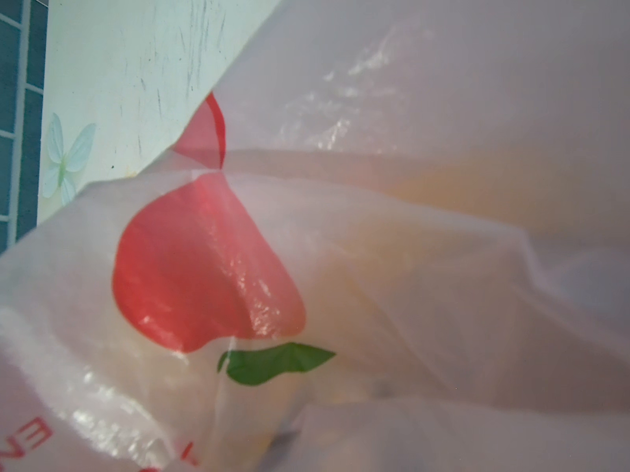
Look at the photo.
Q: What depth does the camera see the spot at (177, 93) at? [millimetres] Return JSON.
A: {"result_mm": 202}
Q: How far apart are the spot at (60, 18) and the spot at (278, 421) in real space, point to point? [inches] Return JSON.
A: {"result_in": 17.3}
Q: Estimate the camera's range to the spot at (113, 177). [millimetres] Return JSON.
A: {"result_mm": 242}
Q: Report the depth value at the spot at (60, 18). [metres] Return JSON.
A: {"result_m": 0.325}
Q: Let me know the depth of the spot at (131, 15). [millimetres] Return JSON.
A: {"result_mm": 244}
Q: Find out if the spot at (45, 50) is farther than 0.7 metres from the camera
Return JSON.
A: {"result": false}
